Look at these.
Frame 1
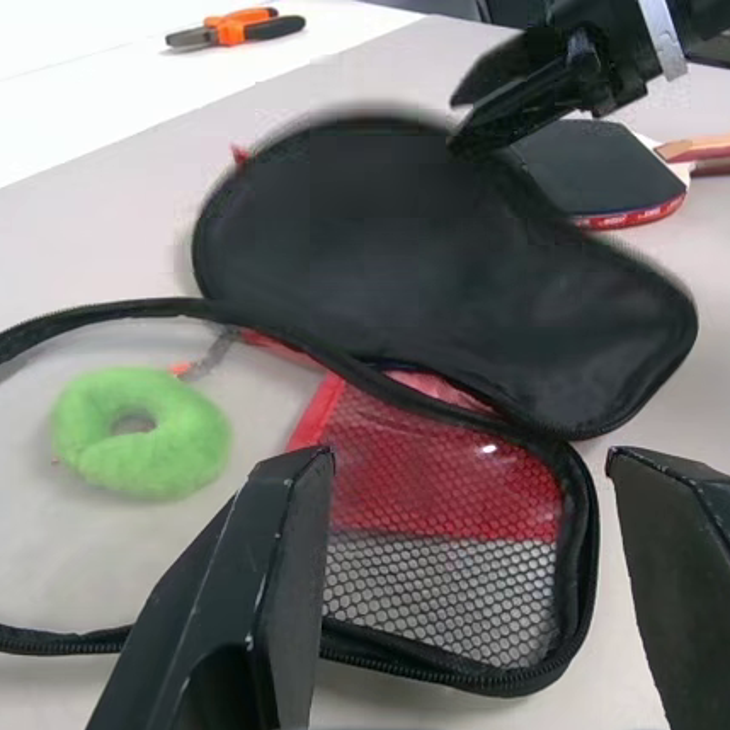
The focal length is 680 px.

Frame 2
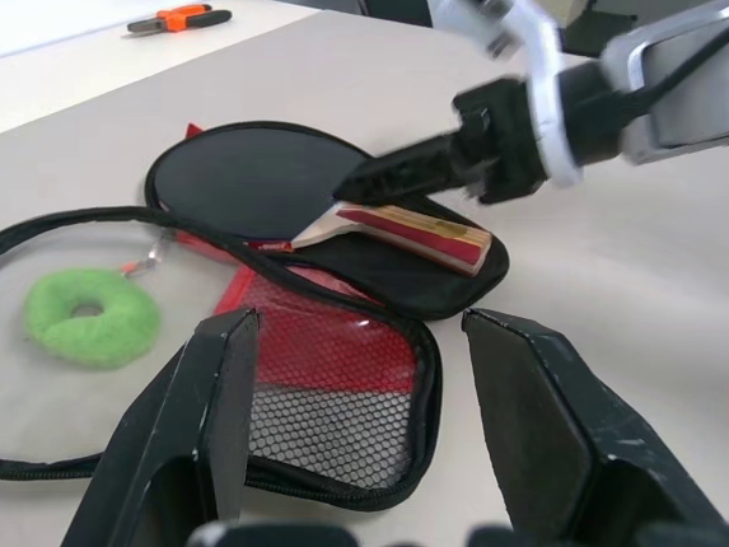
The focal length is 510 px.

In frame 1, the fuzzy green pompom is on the left.
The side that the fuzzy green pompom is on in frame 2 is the left.
